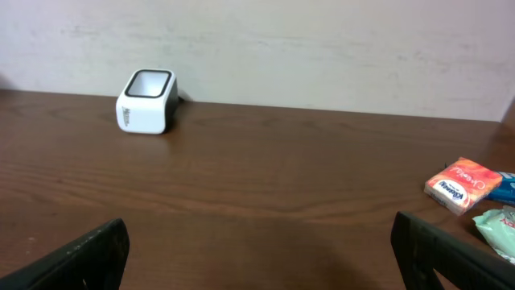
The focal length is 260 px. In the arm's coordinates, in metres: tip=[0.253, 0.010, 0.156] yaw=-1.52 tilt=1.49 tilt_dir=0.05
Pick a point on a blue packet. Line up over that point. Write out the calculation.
Blue packet: at (503, 193)
Spot straight below the gripper: below the picture
Offset right in the picture ~ 0.349 m
Offset up in the picture ~ 0.217 m
Picture right, in the arm's axes = (cos(yaw), sin(yaw)) = (cos(-1.52), sin(-1.52)) = (0.051, -0.999)
Picture up, in the arm's axes = (-sin(yaw), cos(yaw)) = (0.999, 0.051)
Move = offset right * picture right + offset up * picture up = 0.349 * (0.051, -0.999) + 0.217 * (0.999, 0.051) = (0.235, -0.338) m
Goal = tip + move = (0.253, 0.010) + (0.235, -0.338) = (0.488, -0.328) m
Length of the move = sqrt(0.235**2 + (-0.338)**2) = 0.412 m
Already lined up (within 0.02 m)? 0.412 >= 0.02, so no
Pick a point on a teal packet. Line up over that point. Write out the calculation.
Teal packet: at (496, 221)
Spot straight below the gripper: below the picture
Offset right in the picture ~ 0.270 m
Offset up in the picture ~ 0.143 m
Picture right, in the arm's axes = (cos(yaw), sin(yaw)) = (cos(-1.52), sin(-1.52)) = (0.051, -0.999)
Picture up, in the arm's axes = (-sin(yaw), cos(yaw)) = (0.999, 0.051)
Move = offset right * picture right + offset up * picture up = 0.270 * (0.051, -0.999) + 0.143 * (0.999, 0.051) = (0.157, -0.262) m
Goal = tip + move = (0.253, 0.010) + (0.157, -0.262) = (0.410, -0.252) m
Length of the move = sqrt(0.157**2 + (-0.262)**2) = 0.305 m
Already lined up (within 0.02 m)? 0.305 >= 0.02, so no
